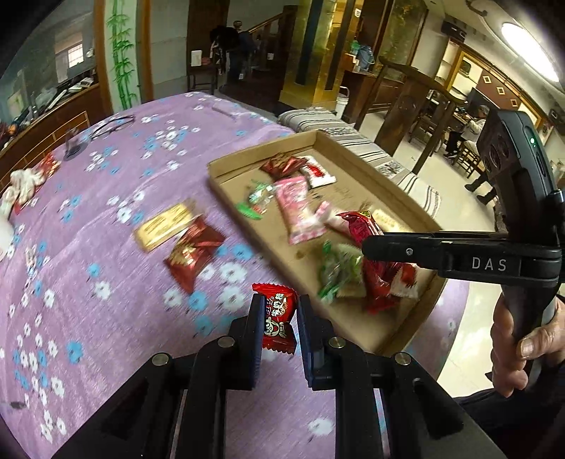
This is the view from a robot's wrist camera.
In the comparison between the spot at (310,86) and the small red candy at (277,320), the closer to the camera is the small red candy at (277,320).
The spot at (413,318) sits 186 mm from the camera.
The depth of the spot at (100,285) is 181 mm.
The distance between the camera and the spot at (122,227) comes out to 230 mm.
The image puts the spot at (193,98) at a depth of 505 mm.
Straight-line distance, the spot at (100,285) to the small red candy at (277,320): 214 mm.
